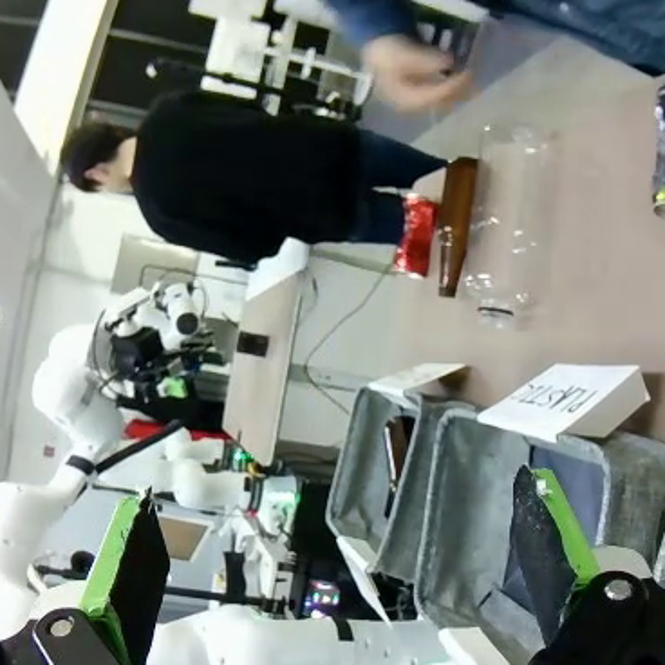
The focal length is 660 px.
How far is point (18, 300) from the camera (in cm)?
479.8
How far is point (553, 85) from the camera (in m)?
2.290
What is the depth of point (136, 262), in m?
5.475
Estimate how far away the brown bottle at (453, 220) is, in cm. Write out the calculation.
True size ≈ 19.7 cm
Edge pixels: (443, 297), (463, 157)
Apparent size = √((463 − 443)² + (297 − 157)²) = 141 px
Distance from the camera = focal length × true size / apparent size = 660 × 19.7 / 141 = 92.2 cm
